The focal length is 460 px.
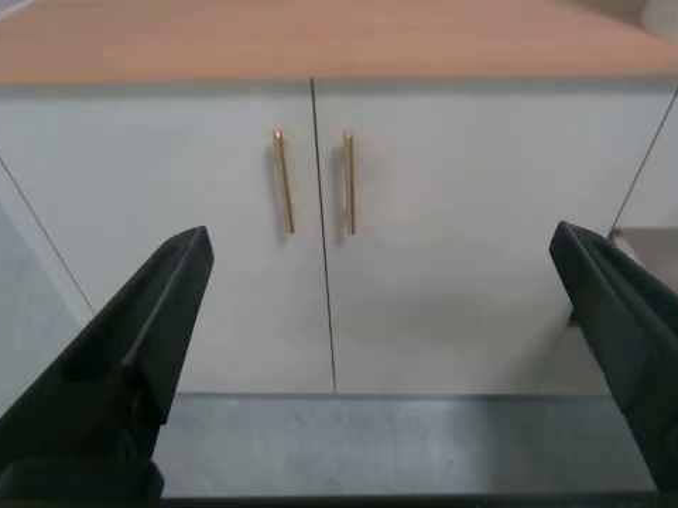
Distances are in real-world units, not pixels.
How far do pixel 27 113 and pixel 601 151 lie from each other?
0.691 metres

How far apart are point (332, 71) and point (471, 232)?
308mm

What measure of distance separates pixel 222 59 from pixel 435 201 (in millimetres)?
316

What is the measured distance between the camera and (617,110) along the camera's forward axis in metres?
0.524

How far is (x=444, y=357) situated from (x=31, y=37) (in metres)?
0.822

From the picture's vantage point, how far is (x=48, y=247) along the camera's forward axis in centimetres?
68.6

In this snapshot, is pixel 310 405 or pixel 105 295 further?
pixel 310 405

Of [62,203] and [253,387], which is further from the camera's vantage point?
[253,387]

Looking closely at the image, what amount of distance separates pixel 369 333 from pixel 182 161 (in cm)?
44.7

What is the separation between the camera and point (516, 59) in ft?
1.621

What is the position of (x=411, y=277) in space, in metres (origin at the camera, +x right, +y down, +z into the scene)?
(0.116, 0.037, 0.730)

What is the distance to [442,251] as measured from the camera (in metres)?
0.688

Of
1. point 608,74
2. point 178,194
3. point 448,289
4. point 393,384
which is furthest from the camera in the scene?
point 393,384

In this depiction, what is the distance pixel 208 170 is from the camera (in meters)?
0.590

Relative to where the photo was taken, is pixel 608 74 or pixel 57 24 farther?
pixel 57 24

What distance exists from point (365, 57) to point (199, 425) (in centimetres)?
90.7

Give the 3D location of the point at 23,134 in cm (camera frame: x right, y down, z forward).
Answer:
(-37.9, -14.4, 55.6)

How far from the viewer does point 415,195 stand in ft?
2.021

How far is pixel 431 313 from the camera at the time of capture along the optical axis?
797 millimetres

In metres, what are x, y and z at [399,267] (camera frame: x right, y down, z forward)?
(0.094, 0.021, 0.715)

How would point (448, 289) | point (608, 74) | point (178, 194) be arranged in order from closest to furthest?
point (608, 74), point (178, 194), point (448, 289)

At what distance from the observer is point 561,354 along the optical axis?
0.887 metres

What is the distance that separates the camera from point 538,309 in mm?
784
